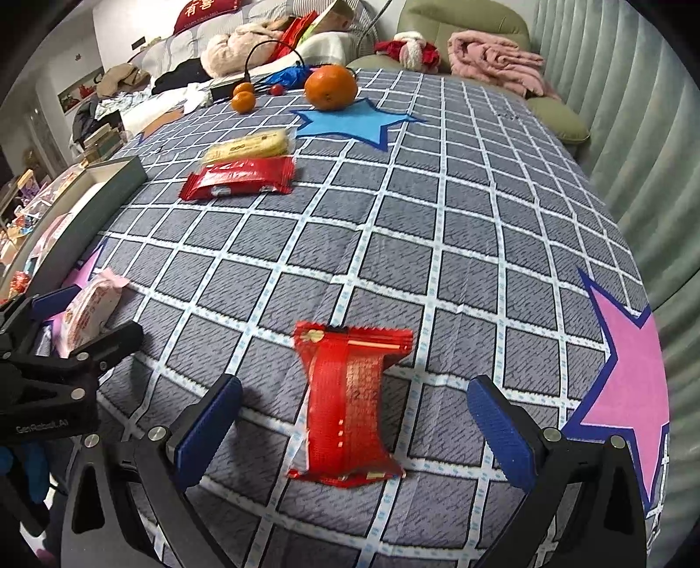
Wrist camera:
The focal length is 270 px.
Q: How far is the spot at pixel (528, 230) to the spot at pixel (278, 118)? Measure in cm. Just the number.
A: 29.9
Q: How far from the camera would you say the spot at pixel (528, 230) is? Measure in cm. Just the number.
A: 16.3
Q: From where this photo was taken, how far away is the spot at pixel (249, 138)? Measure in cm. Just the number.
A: 21.0
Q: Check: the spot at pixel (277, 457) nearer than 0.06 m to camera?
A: Nope
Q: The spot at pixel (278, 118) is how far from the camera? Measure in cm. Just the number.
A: 27.0
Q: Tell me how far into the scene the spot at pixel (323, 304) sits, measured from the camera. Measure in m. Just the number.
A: 0.134
